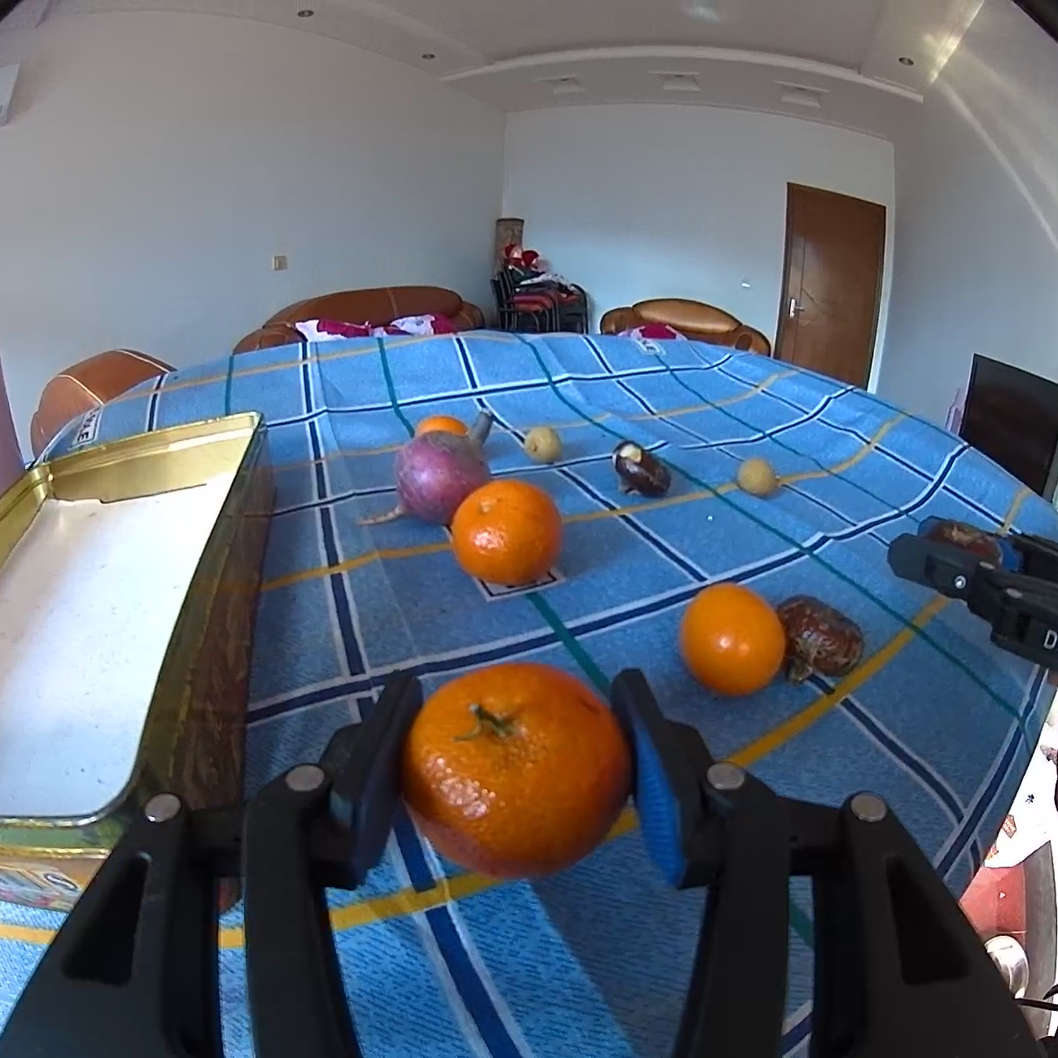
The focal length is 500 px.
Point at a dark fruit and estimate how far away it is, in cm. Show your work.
Position in the image: (642, 478)
Opposite edges: (612, 453), (665, 493)
Size in pixels = √((665 - 612)² + (493 - 453)²) = 66 px
Physical size ≈ 3.9 cm
Distance = focal length × physical size / size in pixels = 500 × 3.9 / 66 = 29.5 cm
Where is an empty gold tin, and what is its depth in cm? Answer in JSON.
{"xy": [148, 456], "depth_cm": 26.5}
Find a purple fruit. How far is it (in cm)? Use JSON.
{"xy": [441, 487], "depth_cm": 23.5}
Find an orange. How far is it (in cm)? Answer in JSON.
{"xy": [732, 640], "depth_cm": 14.4}
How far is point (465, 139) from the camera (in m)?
3.098
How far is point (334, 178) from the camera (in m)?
2.332
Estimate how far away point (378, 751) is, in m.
0.083
